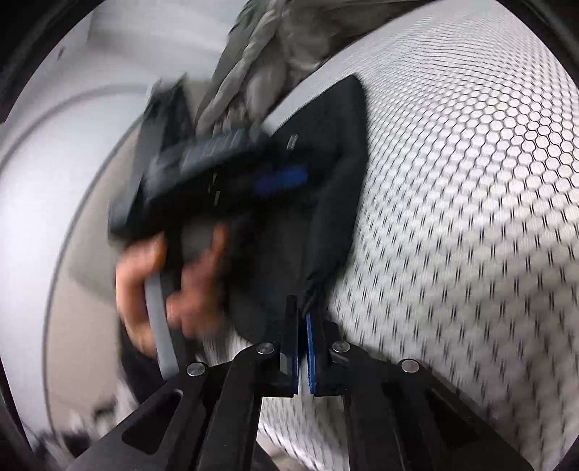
- camera depth of point [370, 363]: 6.8 centimetres
- point [411, 267] to point [274, 349] straight line: 8.0 centimetres
- point [157, 119] observed depth: 12.9 centimetres
- camera-nearest of point [274, 349] and point [411, 267]: point [274, 349]
- point [425, 233] camera depth: 10.8 centimetres
- camera depth of point [158, 137]: 12.6 centimetres
- point [448, 167] z-depth: 10.7 centimetres
